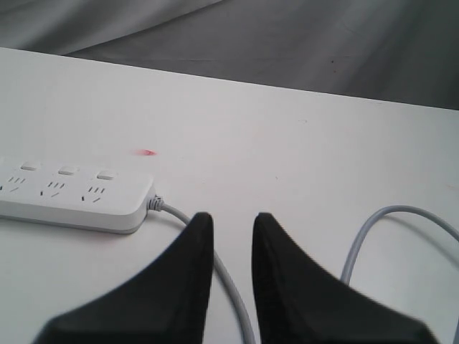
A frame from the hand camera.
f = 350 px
Does the end effector have to travel left to line up with the power strip at x=84, y=197? Answer in JSON. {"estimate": true}
if the hand moves 0.4 meters straight ahead, does it still fall short of the power strip at x=84, y=197
Answer in JSON. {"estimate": false}
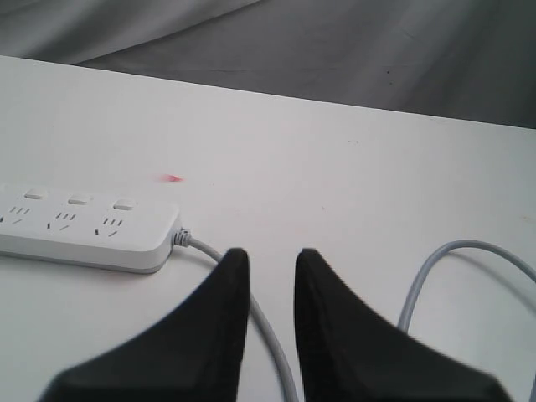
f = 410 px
Does the end effector have to travel left to line up with the power strip at x=101, y=230? Answer in JSON. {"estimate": true}
if the hand moves 0.1 meters straight ahead, does it still fall short of the power strip at x=101, y=230
Answer in JSON. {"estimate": true}
